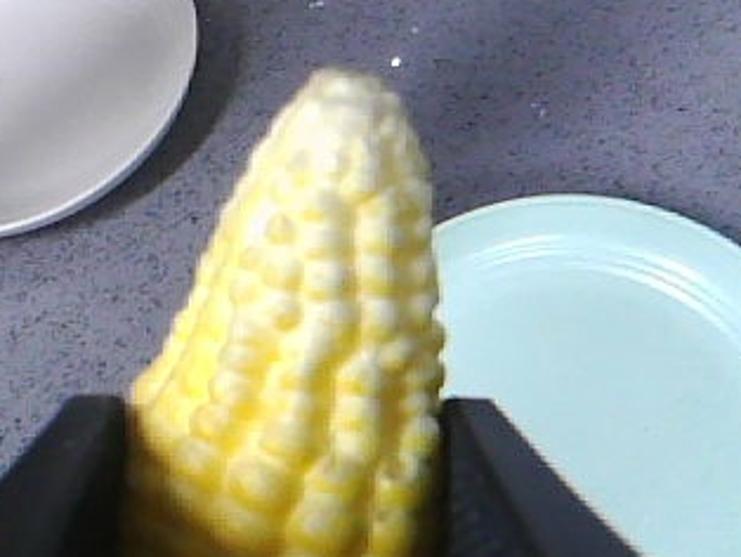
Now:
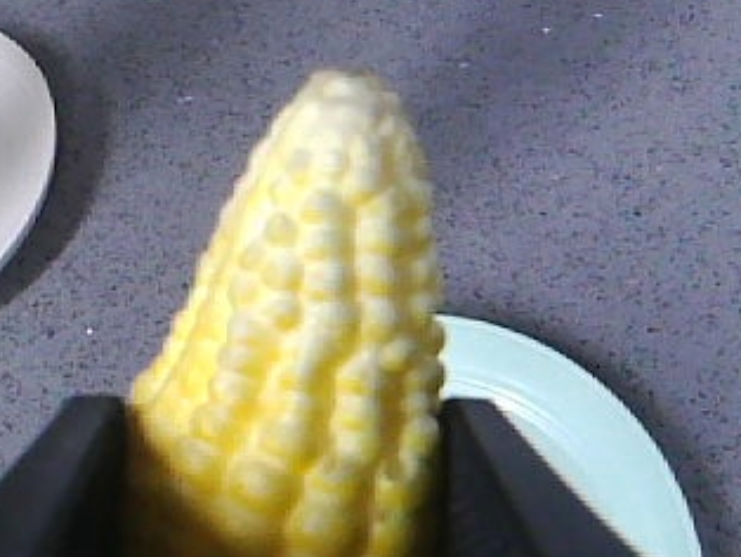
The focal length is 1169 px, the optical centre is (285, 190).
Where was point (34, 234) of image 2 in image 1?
[175, 128]
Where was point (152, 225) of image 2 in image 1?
hidden
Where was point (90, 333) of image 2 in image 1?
hidden
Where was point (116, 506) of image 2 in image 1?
on the gripper
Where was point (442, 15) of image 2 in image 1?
out of view
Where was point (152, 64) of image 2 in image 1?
out of view
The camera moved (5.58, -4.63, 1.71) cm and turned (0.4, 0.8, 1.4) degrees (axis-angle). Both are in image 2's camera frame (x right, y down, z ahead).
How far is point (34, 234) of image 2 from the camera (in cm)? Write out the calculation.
Same point in image 1: (175, 128)
Lens distortion: small
Without the rotation = (175, 128) rotated by (-0.4, -0.8, -1.4) degrees = (157, 139)
Shift in x = 157 - 34 = 123 px
Pixels from centre = 157 - 285 = -128 px
Depth = (focal length * move right - pixels from centre * move ahead) / shift = (1169 * 5.58 - (-128) * 1.71) / 123 = (6523.02 - (-218.88)) / 123 = 6741.9 / 123 = 54.8 cm
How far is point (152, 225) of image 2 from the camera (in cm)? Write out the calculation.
Same point in image 1: hidden, so can't triangulate
Estimated depth: about 54.5 cm
